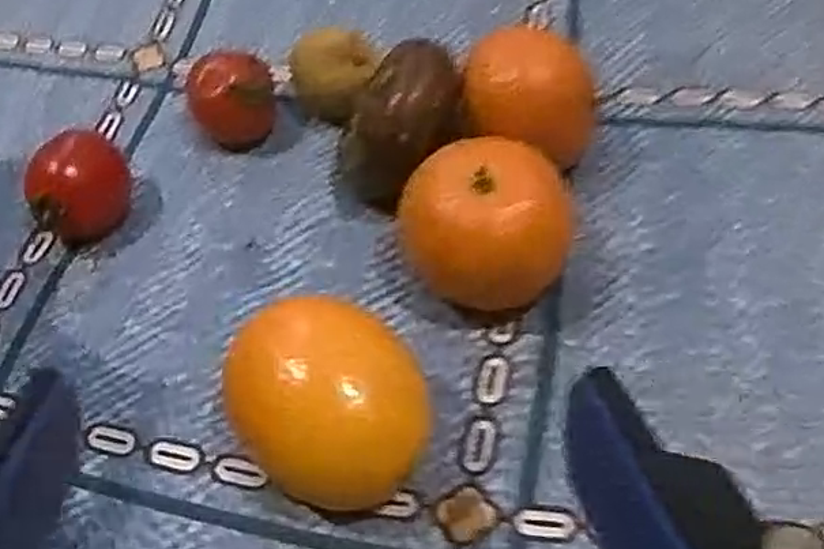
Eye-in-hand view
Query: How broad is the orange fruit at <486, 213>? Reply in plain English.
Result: The orange fruit at <486, 213>: about 0.039 m.
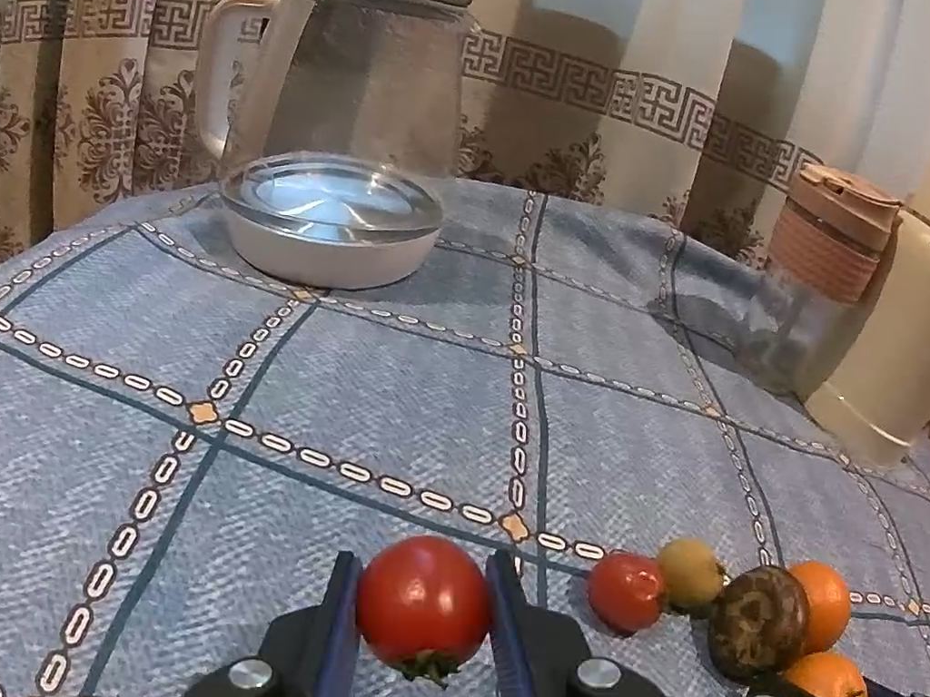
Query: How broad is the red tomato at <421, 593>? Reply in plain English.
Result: The red tomato at <421, 593>: about 0.029 m.
